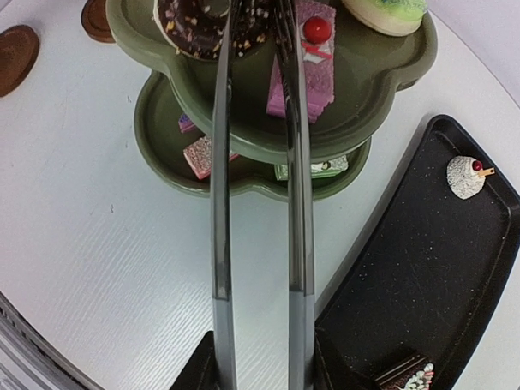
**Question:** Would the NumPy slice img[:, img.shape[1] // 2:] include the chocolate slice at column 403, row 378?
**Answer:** yes

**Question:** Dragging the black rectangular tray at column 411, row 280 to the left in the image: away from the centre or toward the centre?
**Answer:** toward the centre

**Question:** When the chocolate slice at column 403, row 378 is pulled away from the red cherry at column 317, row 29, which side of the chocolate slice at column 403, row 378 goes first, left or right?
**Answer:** right

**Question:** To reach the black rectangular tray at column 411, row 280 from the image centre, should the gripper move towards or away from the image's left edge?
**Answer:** away from

